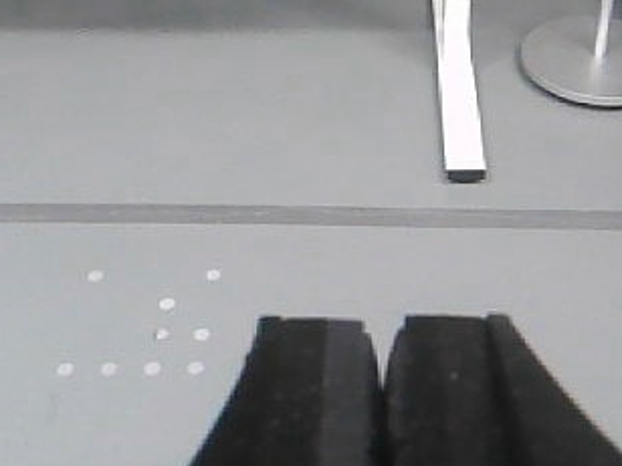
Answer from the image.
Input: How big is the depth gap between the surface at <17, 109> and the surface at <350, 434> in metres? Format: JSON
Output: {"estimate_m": 1.62}
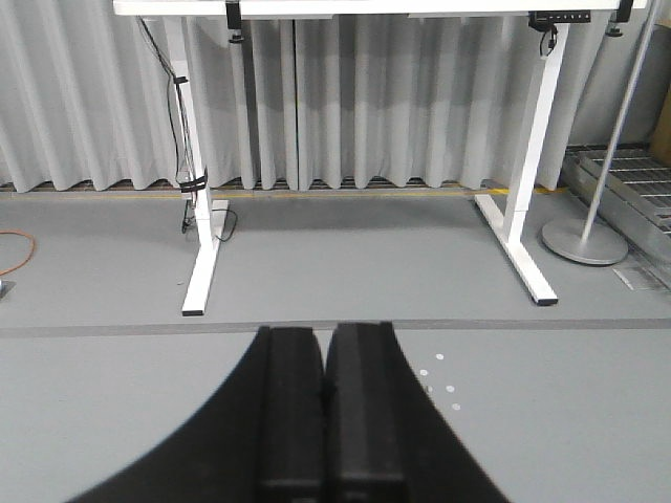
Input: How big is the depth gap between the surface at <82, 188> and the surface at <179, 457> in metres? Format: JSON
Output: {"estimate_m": 2.06}
